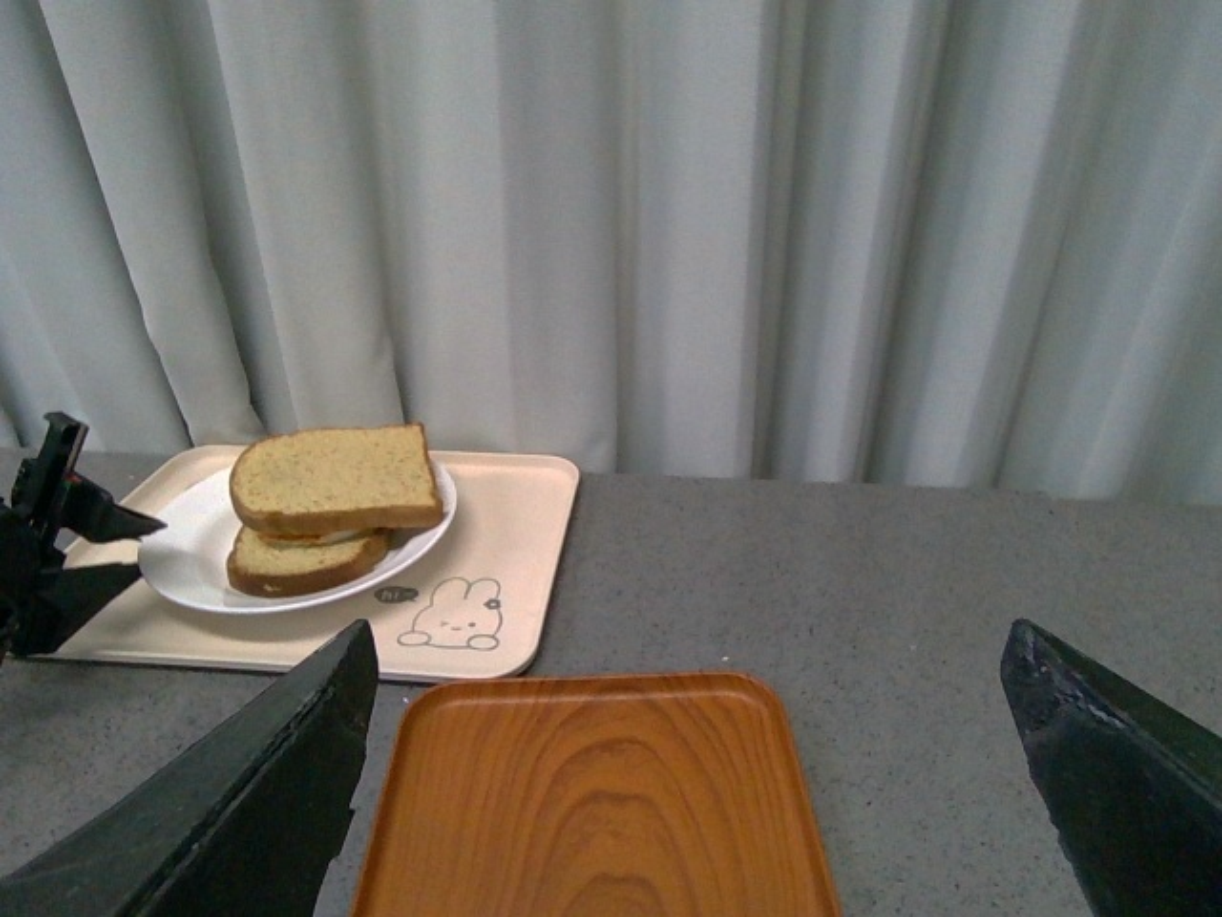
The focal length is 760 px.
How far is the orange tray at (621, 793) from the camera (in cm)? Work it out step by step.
Actual span ≈ 22.1 cm
Edges: (382, 794), (806, 794)
Span in pixels = 806 − 382 = 424 px
Depth = focal length × actual span / span in pixels = 760 × 22.1 / 424 = 39.6 cm
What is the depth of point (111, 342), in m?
0.653
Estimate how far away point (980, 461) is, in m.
0.665
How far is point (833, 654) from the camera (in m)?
0.487
